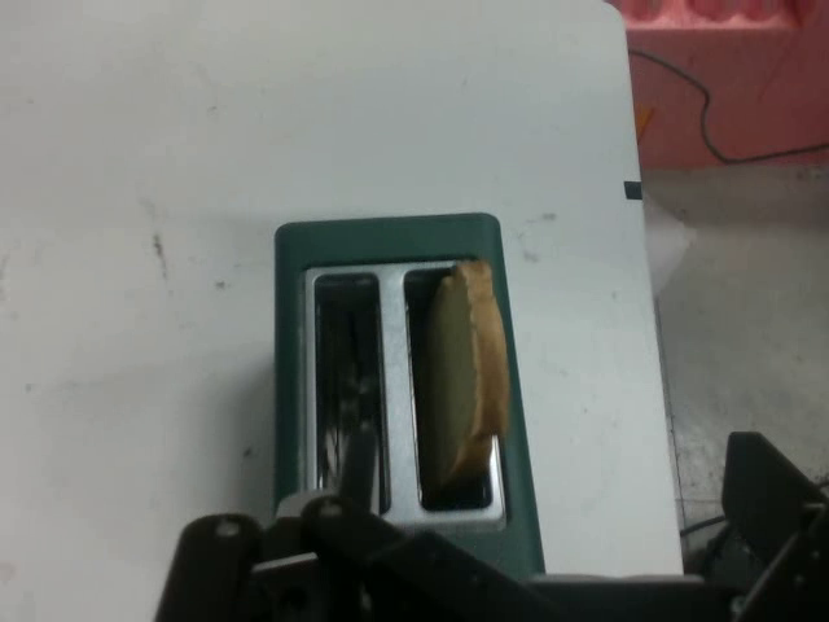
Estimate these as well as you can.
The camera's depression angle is 64 deg.
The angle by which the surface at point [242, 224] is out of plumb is 90 deg.
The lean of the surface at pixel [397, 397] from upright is 84 deg.
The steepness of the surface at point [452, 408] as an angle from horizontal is 78 deg.
